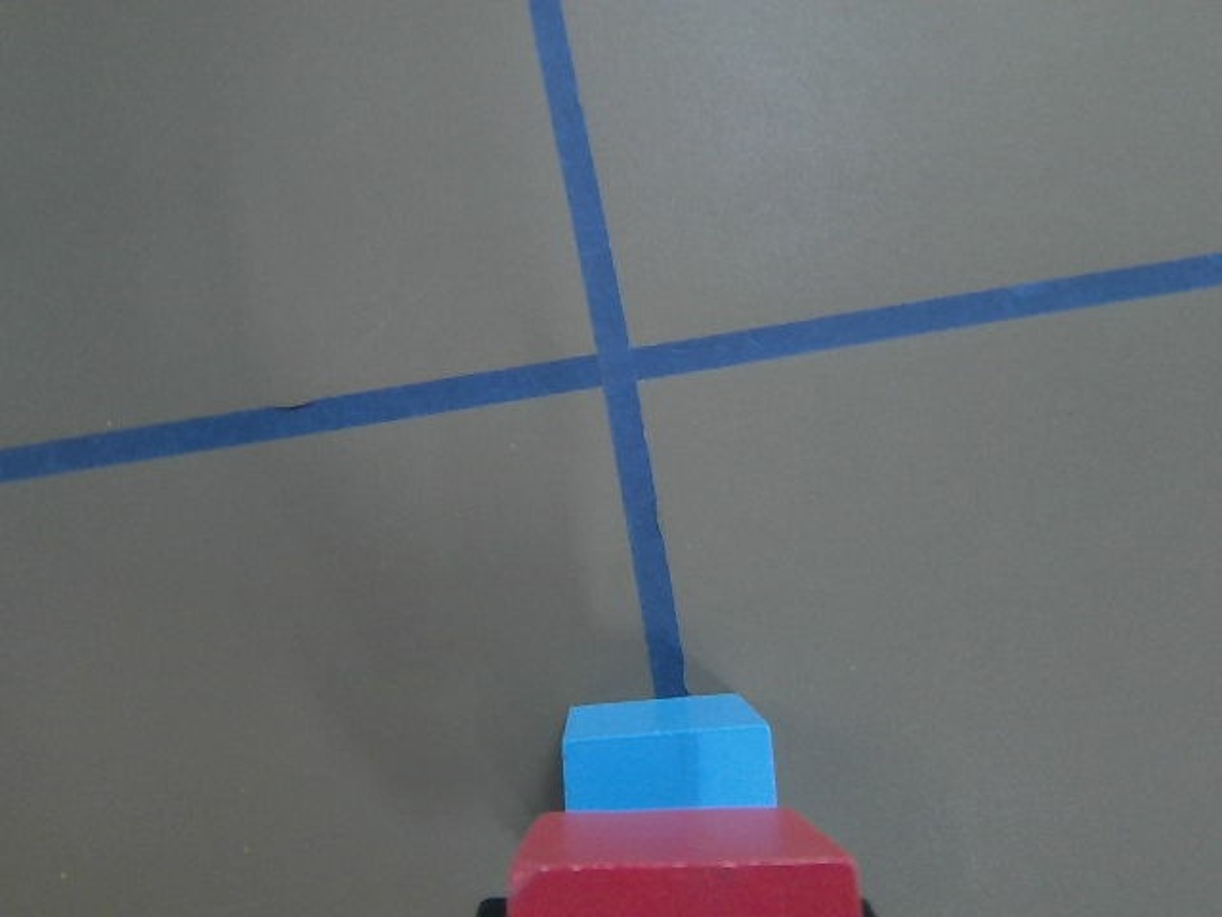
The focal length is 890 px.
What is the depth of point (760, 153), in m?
0.27
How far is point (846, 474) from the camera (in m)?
0.26
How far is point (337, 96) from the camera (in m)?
0.27
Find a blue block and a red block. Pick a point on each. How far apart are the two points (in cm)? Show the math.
Blue block: at (676, 753), depth ≈ 20.4 cm
Red block: at (680, 860), depth ≈ 13.8 cm
Difference across the image ≈ 0.7 cm
Depth difference = 20.4 - 13.8 = 6.6 cm
Straight-line distance = sqrt(difference across the image^2 + depth difference^2) = sqrt(0.7^2 + 6.6^2) = 6.6 cm
